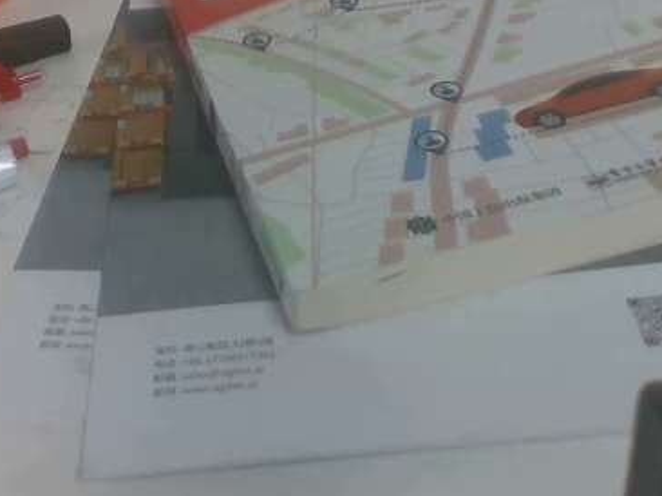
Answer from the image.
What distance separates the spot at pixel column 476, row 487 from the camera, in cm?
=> Approximately 26.5 cm.
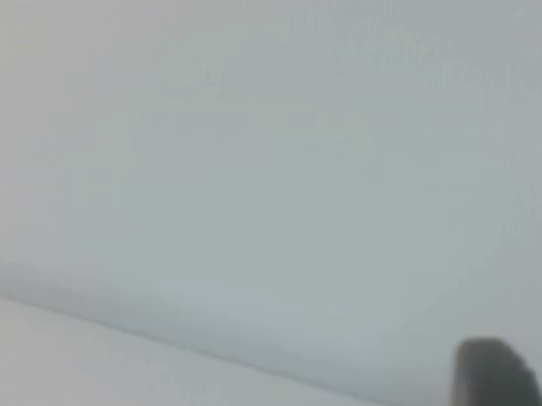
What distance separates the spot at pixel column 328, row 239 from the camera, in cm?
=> Approximately 46.9 cm.
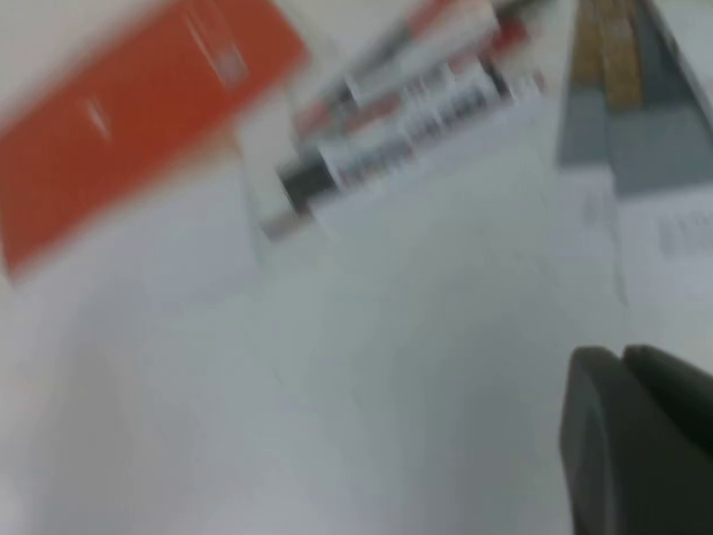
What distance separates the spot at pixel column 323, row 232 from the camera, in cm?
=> Approximately 43.5 cm.
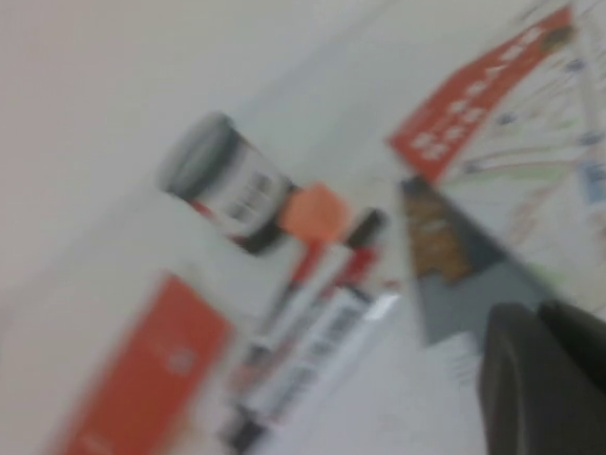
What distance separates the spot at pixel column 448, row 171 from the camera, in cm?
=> Approximately 41.8 cm.
